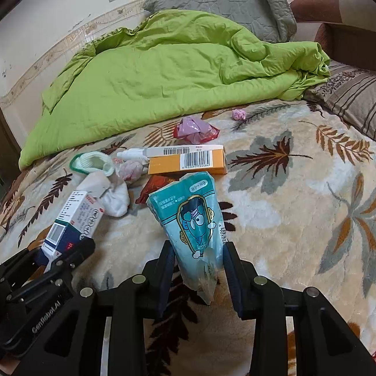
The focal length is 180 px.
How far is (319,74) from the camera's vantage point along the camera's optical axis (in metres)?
0.340

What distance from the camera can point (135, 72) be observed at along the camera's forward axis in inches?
19.47

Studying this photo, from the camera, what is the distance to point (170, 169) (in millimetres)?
232

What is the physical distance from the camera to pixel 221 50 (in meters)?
0.467

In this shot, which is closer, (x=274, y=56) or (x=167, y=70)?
(x=274, y=56)

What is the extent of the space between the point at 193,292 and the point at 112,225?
147 millimetres

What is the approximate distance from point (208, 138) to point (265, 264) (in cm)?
24.5

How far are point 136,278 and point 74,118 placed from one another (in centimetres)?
62.8

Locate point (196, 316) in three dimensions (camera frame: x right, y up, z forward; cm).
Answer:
(0.6, -10.4, 11.8)

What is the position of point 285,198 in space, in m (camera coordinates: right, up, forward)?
(0.116, -0.011, 0.188)

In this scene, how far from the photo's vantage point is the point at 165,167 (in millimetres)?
235

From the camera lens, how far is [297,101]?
0.409m

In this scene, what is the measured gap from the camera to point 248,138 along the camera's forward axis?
1.004 ft

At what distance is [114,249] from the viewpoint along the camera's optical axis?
192 mm

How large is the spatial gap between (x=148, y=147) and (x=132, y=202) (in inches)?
6.40

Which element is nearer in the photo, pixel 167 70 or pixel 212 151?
pixel 212 151

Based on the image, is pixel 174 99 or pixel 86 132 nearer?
pixel 174 99
